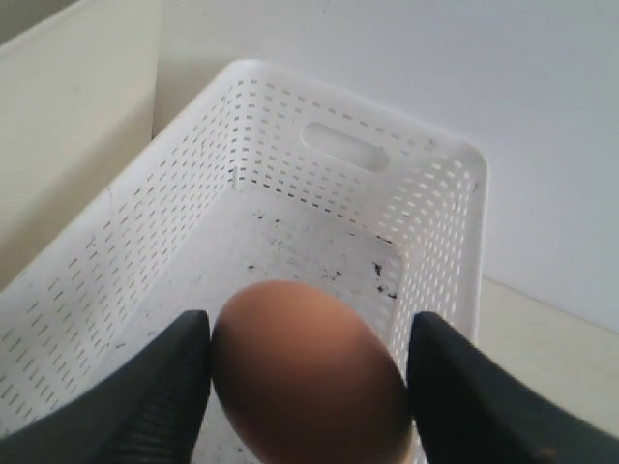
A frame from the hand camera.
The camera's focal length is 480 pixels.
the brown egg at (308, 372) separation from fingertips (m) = 0.017
